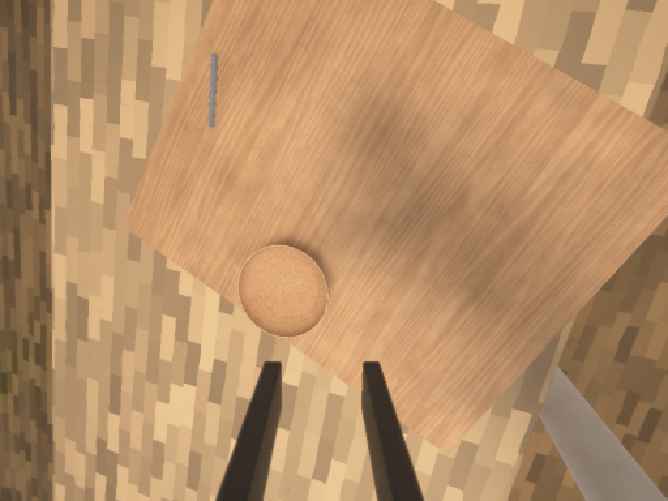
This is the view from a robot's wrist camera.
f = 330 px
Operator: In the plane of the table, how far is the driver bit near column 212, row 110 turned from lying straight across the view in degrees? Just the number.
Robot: 82
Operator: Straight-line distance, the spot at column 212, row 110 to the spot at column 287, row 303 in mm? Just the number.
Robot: 191
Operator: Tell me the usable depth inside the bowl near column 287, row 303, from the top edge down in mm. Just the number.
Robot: 17
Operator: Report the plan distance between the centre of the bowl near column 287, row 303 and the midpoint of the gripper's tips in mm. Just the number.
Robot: 88
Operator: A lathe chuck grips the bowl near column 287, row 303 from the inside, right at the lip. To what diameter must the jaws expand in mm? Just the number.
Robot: 85
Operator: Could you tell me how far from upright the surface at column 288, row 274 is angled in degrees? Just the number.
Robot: 90
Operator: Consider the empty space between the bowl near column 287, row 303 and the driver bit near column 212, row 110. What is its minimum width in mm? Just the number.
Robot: 121
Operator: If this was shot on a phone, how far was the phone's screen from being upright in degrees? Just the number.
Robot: 73
